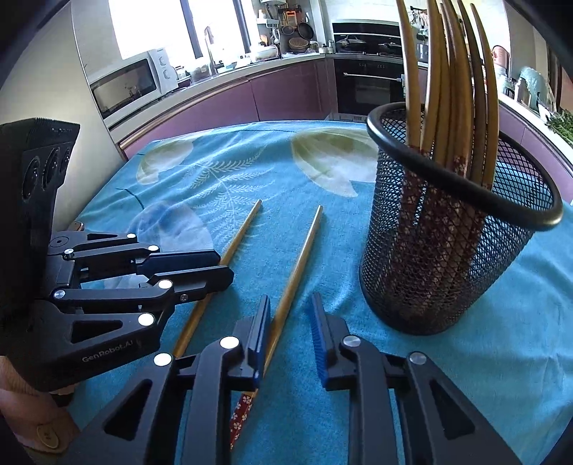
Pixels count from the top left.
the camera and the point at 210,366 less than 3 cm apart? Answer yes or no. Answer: No
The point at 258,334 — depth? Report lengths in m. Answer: Around 0.087 m
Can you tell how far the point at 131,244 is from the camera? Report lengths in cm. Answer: Around 12.4 cm
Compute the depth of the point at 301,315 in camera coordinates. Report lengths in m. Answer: Around 0.125 m
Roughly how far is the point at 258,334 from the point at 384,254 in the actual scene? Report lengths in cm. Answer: Around 7.0 cm
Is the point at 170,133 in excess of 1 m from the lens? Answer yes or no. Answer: No
